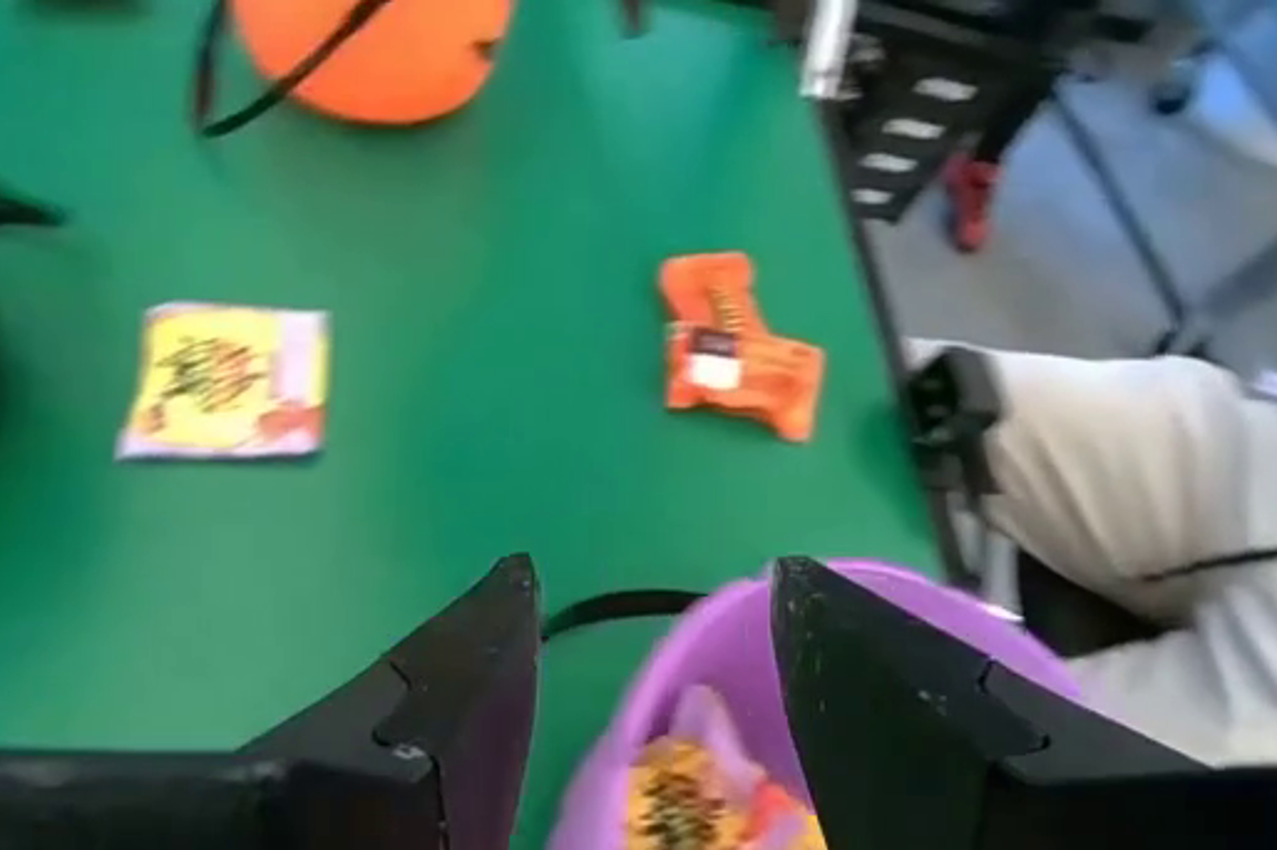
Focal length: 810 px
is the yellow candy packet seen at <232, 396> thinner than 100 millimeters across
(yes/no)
Yes
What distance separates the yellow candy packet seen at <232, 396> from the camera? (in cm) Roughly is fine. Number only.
37
